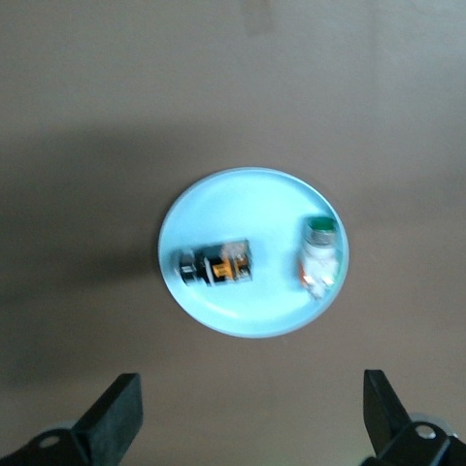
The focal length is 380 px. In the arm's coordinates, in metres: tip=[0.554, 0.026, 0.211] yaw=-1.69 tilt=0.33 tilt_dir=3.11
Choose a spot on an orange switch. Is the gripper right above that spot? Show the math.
Orange switch: at (217, 264)
Spot straight below the gripper: (260, 208)
Gap right in the picture ≈ -0.042 m
Gap up in the picture ≈ -0.044 m
Picture right, in the arm's axes = (cos(yaw), sin(yaw)) = (cos(-1.69), sin(-1.69)) = (-0.119, -0.993)
Picture up, in the arm's axes = (-sin(yaw), cos(yaw)) = (0.993, -0.119)
Move = gap right × picture right + gap up × picture up = -0.042 × (-0.119, -0.993) + (-0.044) × (0.993, -0.119) = (-0.039, 0.047) m
Goal = tip + move = (0.554, 0.026) + (-0.039, 0.047) = (0.515, 0.073) m
Distance to move = √((-0.039)² + 0.047²) = 0.061 m
Lined up (within 0.02 m)? 0.061 ≥ 0.02, so no
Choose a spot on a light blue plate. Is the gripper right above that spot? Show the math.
Light blue plate: at (248, 198)
Spot straight below the gripper: (260, 208)
Gap right in the picture ≈ -0.011 m
Gap up in the picture ≈ 0.011 m
Picture right, in the arm's axes = (cos(yaw), sin(yaw)) = (cos(-1.69), sin(-1.69)) = (-0.119, -0.993)
Picture up, in the arm's axes = (-sin(yaw), cos(yaw)) = (0.993, -0.119)
Move = gap right × picture right + gap up × picture up = -0.011 × (-0.119, -0.993) + 0.011 × (0.993, -0.119) = (0.012, 0.010) m
Goal = tip + move = (0.554, 0.026) + (0.012, 0.010) = (0.566, 0.036) m
Distance to move = √(0.012² + 0.010²) = 0.016 m
Lined up (within 0.02 m)? 0.016 < 0.02, so yes
